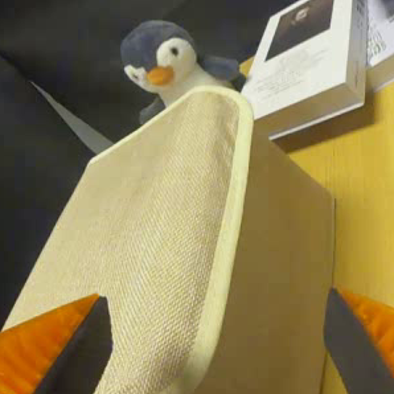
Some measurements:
| farther target (the spot at (185, 283), the spot at (8, 211)) | the spot at (8, 211) |
| distance from camera to the small penguin plush near (166, 61) | 53.1 cm |
| the beige fabric storage box near (205, 259) distance from viewpoint | 23.2 cm |
| the spot at (172, 242) observed depth | 24.6 cm |
| the book near (311, 54) camera range | 46.7 cm |
| the spot at (286, 95) compared to the spot at (287, 276), nearer | the spot at (287, 276) |
